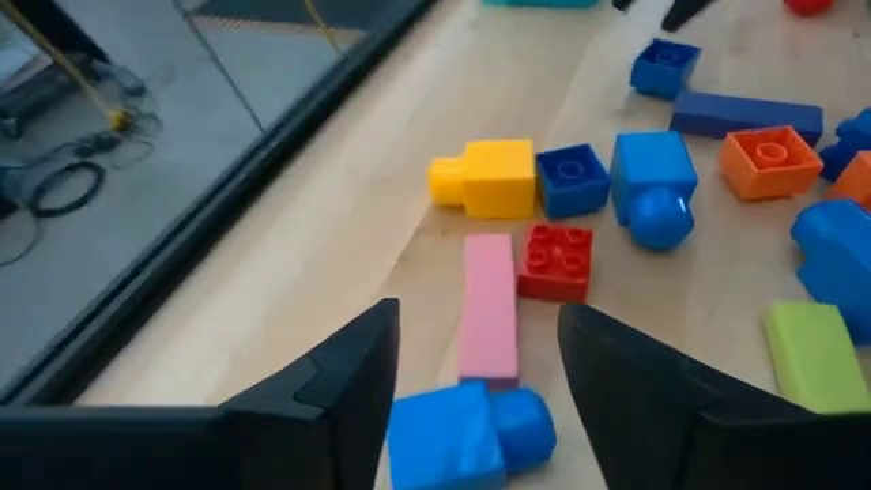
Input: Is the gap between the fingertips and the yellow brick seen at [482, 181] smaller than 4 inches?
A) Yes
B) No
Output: B) No
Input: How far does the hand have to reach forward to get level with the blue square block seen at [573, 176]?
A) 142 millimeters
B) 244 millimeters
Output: A) 142 millimeters
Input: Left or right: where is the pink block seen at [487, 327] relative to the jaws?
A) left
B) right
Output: B) right
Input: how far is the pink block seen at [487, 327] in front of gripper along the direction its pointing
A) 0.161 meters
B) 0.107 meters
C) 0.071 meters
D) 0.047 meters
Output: C) 0.071 meters
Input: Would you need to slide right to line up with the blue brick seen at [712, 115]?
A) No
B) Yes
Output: B) Yes
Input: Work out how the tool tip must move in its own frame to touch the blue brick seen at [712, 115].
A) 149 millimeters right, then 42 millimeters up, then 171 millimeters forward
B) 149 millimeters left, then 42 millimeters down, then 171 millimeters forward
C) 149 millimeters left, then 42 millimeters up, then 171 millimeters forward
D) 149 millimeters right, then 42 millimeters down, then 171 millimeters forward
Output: A) 149 millimeters right, then 42 millimeters up, then 171 millimeters forward
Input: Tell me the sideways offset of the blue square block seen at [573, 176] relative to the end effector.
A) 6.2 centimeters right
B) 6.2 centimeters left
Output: A) 6.2 centimeters right
